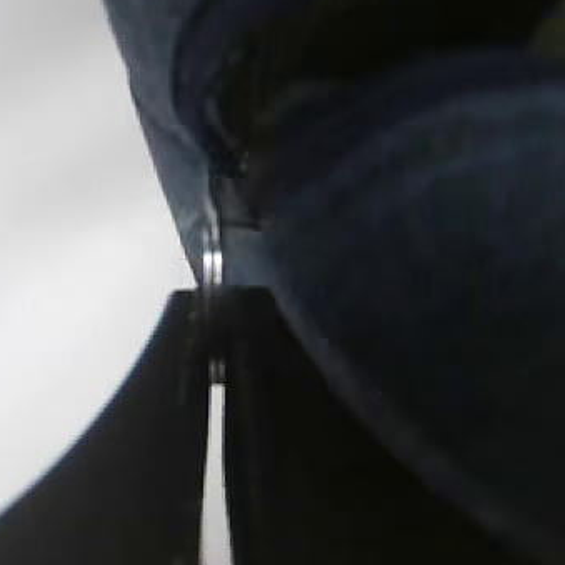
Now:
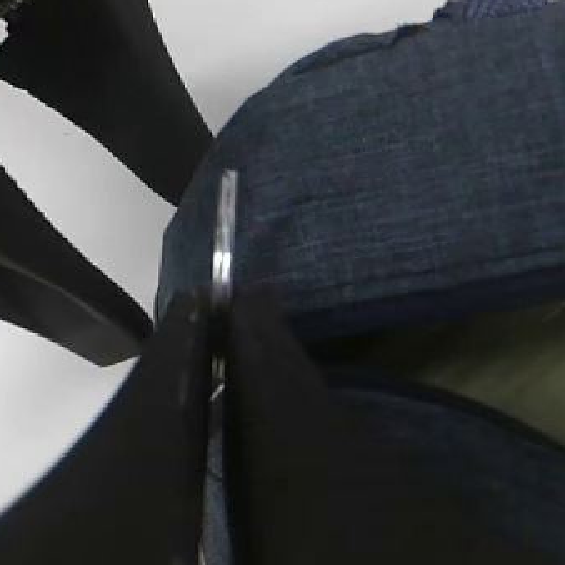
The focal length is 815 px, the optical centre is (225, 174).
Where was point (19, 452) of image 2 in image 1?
[10, 341]
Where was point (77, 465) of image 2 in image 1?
on the gripper
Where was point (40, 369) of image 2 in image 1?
[27, 238]
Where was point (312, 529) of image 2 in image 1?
on the gripper
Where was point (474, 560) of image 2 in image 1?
on the gripper
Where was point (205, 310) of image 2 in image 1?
on the gripper
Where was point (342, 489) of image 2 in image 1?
on the gripper
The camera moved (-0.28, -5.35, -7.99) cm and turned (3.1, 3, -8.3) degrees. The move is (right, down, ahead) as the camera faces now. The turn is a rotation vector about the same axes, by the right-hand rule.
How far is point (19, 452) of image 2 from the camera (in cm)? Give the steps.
Match in image 1: (10, 341)
Lens distortion: small
Without the rotation = (10, 341) rotated by (-3.1, -3, 8.3) degrees = (-65, 353)
Disparity in y = 353 - 452 = -99 px
Pixels from centre = 353 - 174 = 179 px
Depth = (focal length * move down - pixels from centre * move ahead) / disparity = (815 * (-5.35) - 179 * (-7.99)) / (-99) = (-4360.25 - (-1430.21)) / (-99) = -2930.04 / (-99) = 29.6 cm
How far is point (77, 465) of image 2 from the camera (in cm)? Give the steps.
Match in image 1: it moves with the camera, so can't triangulate
Depth ≈ 7.5 cm
